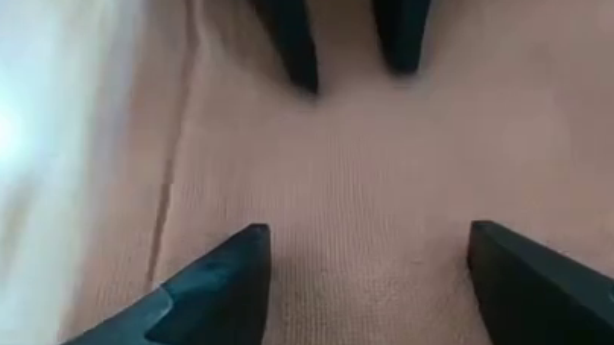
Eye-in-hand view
- the spot at (414, 266) depth (from camera): 13 centimetres.
- camera depth of the spot at (484, 201): 13 centimetres.
- the spot at (87, 43) to the spot at (63, 228) straight line: 9 centimetres.
- the spot at (63, 228) range from camera: 15 centimetres.
- closer to viewer the spot at (237, 11) vs the spot at (315, 79): The spot at (315, 79).
- the spot at (280, 44) observed depth: 16 centimetres.
- the spot at (87, 43) depth value: 20 centimetres.
